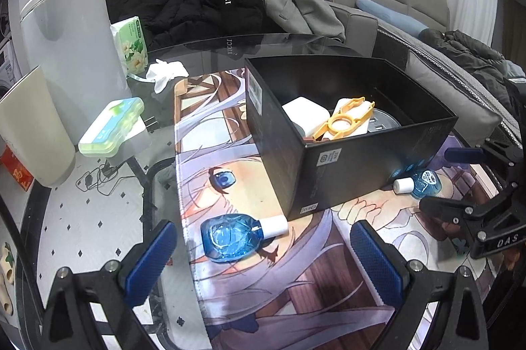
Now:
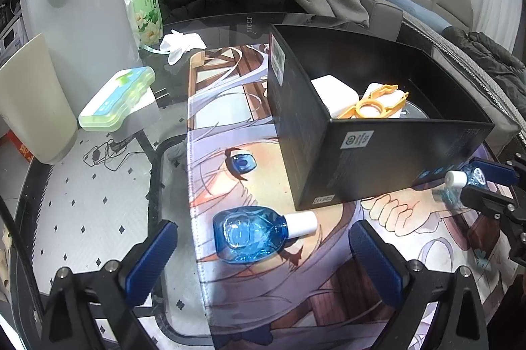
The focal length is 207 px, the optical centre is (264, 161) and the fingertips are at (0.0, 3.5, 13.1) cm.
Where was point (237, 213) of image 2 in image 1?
[220, 220]
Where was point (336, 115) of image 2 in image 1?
[311, 133]
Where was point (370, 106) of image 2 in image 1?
[341, 120]
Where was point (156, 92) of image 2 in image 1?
[145, 120]
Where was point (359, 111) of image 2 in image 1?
[331, 126]
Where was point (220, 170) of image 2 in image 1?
[205, 186]
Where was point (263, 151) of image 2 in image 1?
[241, 168]
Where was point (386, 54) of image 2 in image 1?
[351, 70]
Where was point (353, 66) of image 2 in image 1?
[322, 86]
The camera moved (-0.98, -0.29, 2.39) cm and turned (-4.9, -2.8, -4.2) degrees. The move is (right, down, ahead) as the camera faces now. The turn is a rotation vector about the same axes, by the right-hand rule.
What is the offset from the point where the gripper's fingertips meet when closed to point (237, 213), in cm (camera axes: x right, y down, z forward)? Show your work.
In image 1: (220, 220)
Lens distortion: small
With the camera's turn undone = (220, 220) rotated by (4.9, 2.8, 4.2) degrees = (228, 198)
Parallax in y = 198 - 213 = -15 px
Pixels from centre = 198 - 161 = 37 px
Depth = (focal length * move down - pixels from centre * move ahead) / parallax = (207 * (-0.29) - 37 * 2.39) / (-15) = (-60.03 - 88.43) / (-15) = -148.46 / (-15) = 9.9 cm
Right of the camera = (x - centre x) * depth / focal length = (237 - 264) * 9.9 / 207 = -1.3 cm
Down from the camera = (y - centre y) * depth / focal length = (213 - 161) * 9.9 / 207 = 2.5 cm
From the fingertips = (right, down, depth) - fingertips = (-1.3, 2.5, 9.9) - (0.0, 3.5, 13.1) = (-1.3, -1.0, -3.2) cm
Would closing now pinch that exact spot? maybe
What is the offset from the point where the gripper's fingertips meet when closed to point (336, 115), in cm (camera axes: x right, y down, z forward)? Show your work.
In image 1: (311, 133)
Lens distortion: too large to triangulate
Estimated depth ≈ 14.6 cm
Right of the camera ≈ 5.4 cm
Down from the camera ≈ -3.5 cm
From the fingertips = (right, down, depth) - fingertips = (5.4, -3.5, 14.6) - (0.0, 3.5, 13.1) = (5.4, -7.0, 1.5) cm
Would closing now pinch that exact spot? no
